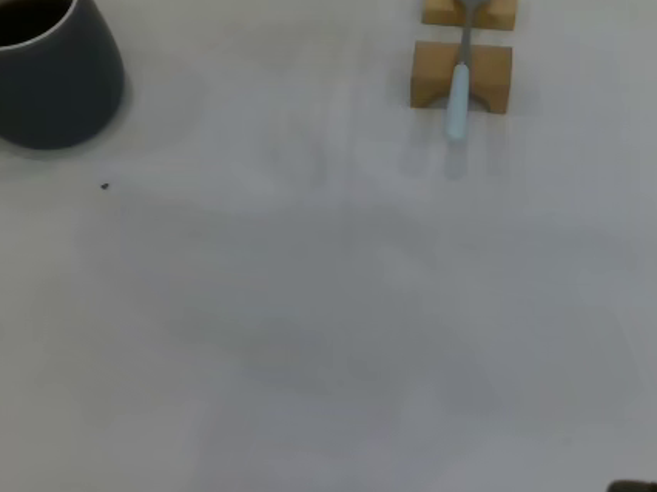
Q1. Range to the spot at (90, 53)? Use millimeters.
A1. 550

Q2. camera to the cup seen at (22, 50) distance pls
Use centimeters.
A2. 51.8

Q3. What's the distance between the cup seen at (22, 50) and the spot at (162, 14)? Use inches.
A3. 5.3

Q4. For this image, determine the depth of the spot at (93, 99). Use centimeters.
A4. 56.8

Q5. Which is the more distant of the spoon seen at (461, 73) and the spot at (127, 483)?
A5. spoon seen at (461, 73)

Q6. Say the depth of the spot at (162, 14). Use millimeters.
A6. 632

